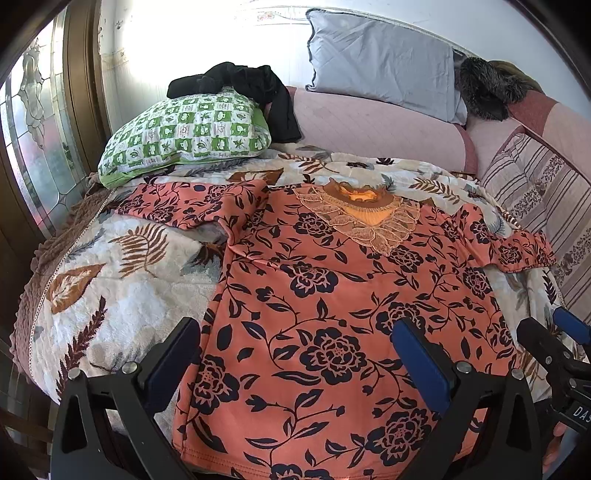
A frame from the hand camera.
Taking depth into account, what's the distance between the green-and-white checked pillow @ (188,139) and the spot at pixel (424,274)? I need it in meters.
0.587 metres or so.
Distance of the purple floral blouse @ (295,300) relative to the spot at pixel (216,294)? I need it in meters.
There isn't a purple floral blouse in this view.
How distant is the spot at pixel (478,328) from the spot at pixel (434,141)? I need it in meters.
approx 0.626 metres
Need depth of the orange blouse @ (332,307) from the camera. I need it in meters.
0.287 metres or so.
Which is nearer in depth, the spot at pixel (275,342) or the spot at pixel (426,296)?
The spot at pixel (275,342) is the nearer one.
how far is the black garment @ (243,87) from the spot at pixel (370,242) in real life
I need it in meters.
I get 0.586 metres.
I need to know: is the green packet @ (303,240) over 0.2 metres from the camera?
I can't see the green packet here.
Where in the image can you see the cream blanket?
(122,292)
